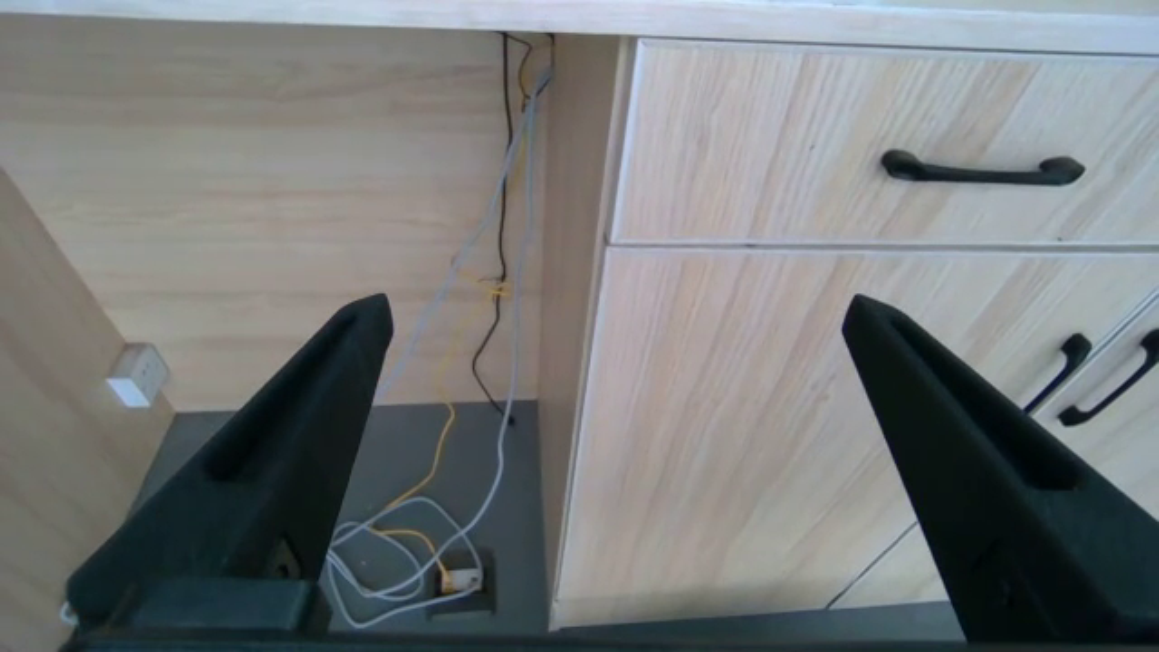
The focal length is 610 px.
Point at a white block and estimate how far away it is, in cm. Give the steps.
Location: (138, 377)
Edges: (122, 401), (155, 347)
Size in the image = √((155 − 122)² + (401 − 347)²) = 63 px
Physical size ≈ 10.6 cm
Depth = focal length × physical size / size in the image = 610 × 10.6 / 63 = 102.6 cm
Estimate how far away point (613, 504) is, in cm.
63.1
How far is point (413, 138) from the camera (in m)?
0.86
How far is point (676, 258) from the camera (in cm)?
38.6
